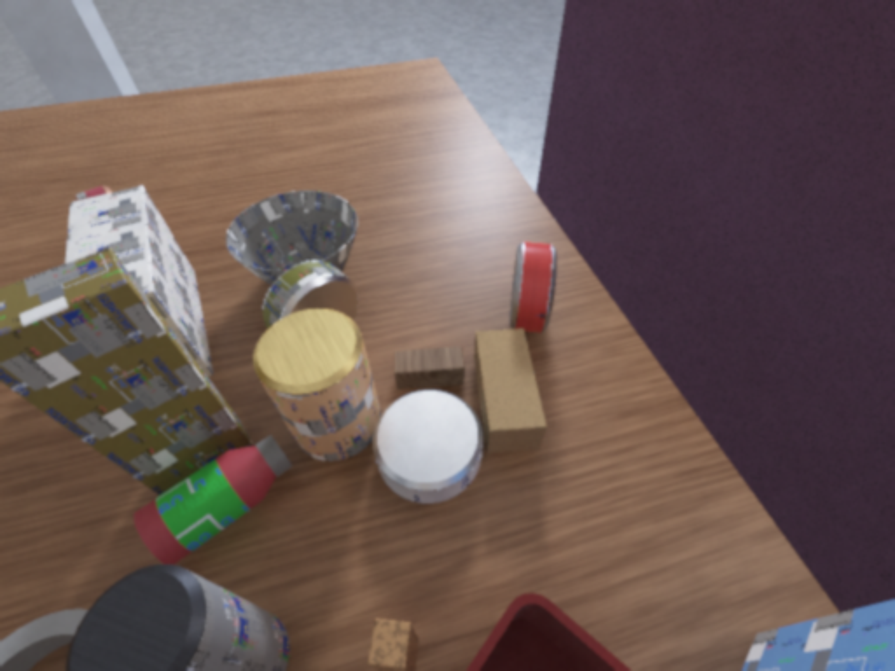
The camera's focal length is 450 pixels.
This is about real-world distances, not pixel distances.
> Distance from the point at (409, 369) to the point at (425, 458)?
8.8 cm.
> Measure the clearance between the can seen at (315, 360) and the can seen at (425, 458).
0.5 cm.
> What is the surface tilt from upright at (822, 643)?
0°.
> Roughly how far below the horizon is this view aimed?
50°.
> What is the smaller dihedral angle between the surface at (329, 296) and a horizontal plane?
90°.
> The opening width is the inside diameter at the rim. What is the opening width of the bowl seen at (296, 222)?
13.0 cm.
